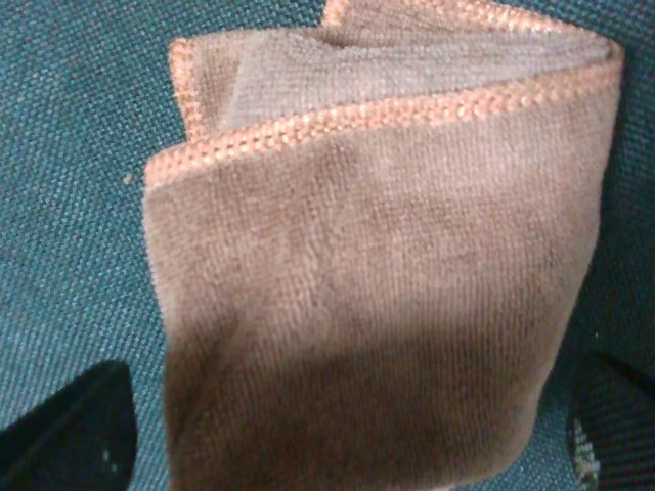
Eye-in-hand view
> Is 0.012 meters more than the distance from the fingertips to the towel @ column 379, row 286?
nope
